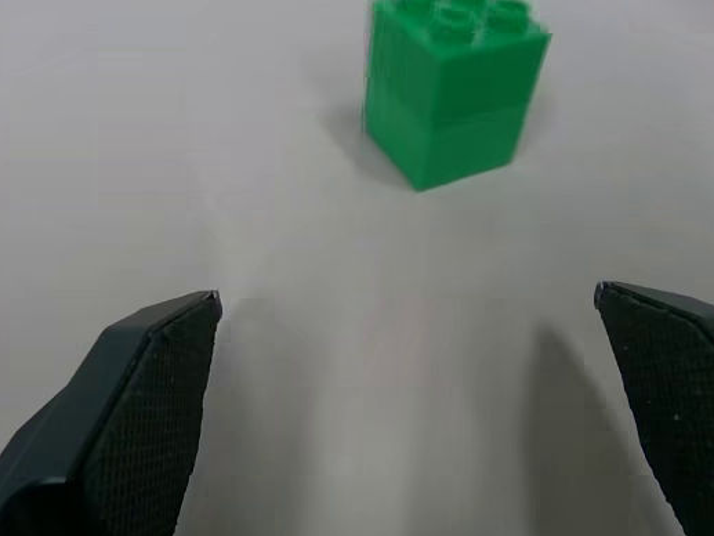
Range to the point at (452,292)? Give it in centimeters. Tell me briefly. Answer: Looks like 12.1 cm.
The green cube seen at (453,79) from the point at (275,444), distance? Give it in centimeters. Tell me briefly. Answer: Roughly 8.9 cm.
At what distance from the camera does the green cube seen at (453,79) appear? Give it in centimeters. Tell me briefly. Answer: It's about 12.7 cm away.
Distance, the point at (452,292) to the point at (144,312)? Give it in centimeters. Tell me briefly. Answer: They're about 6.5 cm apart.
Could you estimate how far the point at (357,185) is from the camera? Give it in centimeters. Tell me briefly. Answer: The point at (357,185) sits about 14.6 cm away.
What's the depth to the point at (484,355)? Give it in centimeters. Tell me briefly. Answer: It's about 11.0 cm away.
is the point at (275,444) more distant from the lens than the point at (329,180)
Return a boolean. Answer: False
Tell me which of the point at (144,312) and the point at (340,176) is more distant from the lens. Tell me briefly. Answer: Probably the point at (340,176).
